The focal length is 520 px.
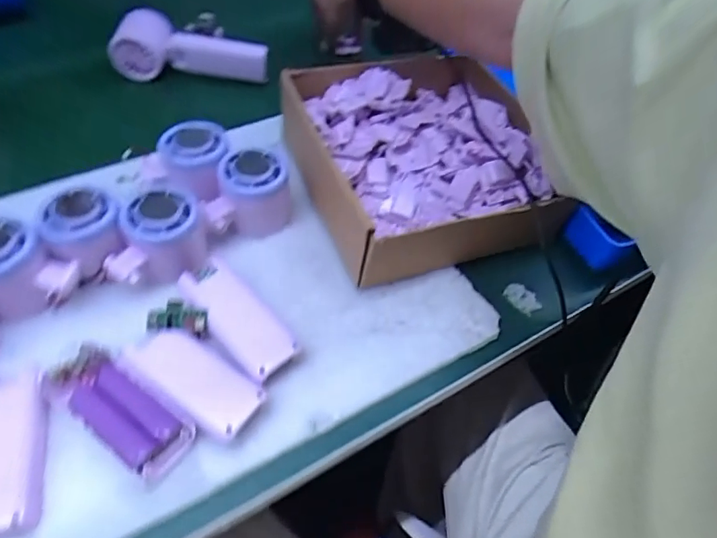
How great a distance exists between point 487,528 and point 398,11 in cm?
52.3

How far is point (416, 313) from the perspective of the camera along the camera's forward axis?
412 mm

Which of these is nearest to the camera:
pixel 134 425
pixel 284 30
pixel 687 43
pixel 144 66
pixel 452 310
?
pixel 687 43

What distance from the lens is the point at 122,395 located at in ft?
1.090

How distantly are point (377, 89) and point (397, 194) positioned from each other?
98mm

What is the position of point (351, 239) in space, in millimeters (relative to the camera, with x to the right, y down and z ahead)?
(-5, -22, 390)

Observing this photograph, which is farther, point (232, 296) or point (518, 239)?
point (518, 239)

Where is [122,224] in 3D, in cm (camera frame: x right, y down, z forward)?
(-16.7, -3.1, 37.0)

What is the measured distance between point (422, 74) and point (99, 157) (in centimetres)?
49.3

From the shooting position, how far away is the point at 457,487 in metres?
0.546

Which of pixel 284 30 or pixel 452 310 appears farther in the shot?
pixel 284 30

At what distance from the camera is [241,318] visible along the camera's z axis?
0.373 m

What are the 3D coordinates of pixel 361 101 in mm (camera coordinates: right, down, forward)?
(3, -148, 461)

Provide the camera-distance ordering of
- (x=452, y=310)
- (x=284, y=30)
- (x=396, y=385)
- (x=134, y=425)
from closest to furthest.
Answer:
(x=134, y=425), (x=396, y=385), (x=452, y=310), (x=284, y=30)

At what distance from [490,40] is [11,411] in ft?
1.375

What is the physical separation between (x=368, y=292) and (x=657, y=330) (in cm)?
20.7

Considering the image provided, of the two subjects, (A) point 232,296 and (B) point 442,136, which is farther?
(B) point 442,136

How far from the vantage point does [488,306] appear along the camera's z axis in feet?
1.369

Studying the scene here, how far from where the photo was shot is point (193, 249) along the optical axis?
40.2 centimetres

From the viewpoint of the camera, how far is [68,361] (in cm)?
33.9

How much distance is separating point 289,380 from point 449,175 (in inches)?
8.75

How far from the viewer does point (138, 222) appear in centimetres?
37.0

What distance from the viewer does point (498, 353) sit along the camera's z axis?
40.3 centimetres
